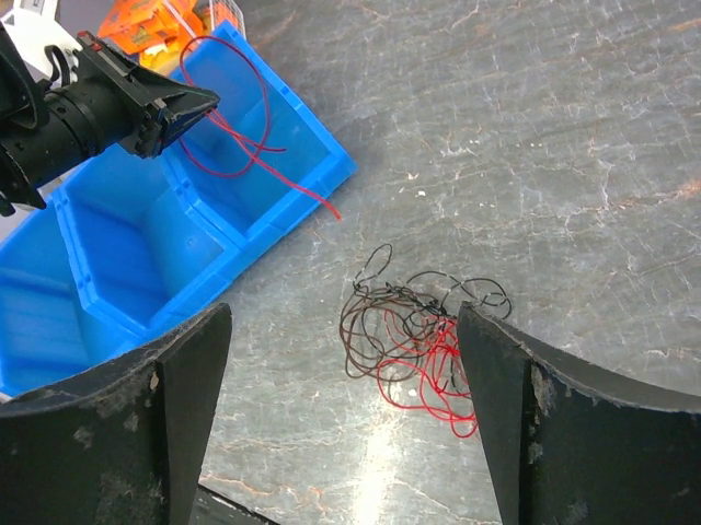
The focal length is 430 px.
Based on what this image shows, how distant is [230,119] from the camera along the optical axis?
22.85 inches

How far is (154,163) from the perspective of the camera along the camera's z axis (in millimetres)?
578

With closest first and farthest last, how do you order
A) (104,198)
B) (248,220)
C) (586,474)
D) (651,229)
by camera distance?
(586,474) < (651,229) < (248,220) < (104,198)

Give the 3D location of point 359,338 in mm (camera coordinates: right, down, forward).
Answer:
(11, 75, 429)

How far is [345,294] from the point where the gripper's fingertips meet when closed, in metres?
0.30

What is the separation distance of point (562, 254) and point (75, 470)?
15.34 inches

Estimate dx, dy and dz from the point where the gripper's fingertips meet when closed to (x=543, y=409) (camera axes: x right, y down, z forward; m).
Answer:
(0.042, 0.012, -0.063)

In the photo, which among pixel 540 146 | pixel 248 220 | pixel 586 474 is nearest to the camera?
pixel 586 474

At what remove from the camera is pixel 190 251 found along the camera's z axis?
562 mm

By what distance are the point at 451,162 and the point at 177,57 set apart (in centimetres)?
39.0

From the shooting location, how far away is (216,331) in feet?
0.44

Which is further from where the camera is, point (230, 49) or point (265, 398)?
point (230, 49)

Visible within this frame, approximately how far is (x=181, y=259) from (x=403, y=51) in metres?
0.39

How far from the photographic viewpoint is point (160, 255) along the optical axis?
583 mm

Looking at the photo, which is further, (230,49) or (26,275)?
(26,275)

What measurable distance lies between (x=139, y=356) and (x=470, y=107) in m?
0.45

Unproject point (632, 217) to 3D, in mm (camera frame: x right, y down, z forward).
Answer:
(243, -39, 362)

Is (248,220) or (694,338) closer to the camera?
(694,338)

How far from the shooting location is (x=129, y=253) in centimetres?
54.4

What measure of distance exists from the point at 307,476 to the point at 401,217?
0.899 ft

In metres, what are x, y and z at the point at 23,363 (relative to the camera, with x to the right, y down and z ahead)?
(-0.380, 0.118, 0.495)

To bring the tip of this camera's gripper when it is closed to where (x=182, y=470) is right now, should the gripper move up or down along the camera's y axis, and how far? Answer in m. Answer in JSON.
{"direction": "down", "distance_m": 0.034}

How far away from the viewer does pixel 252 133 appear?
58.0 centimetres

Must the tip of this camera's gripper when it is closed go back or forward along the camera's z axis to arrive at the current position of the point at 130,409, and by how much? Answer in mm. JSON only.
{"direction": "back", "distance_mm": 68}

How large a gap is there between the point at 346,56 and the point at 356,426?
17.97 inches

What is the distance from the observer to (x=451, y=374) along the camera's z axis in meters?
0.38

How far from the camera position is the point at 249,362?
473 millimetres
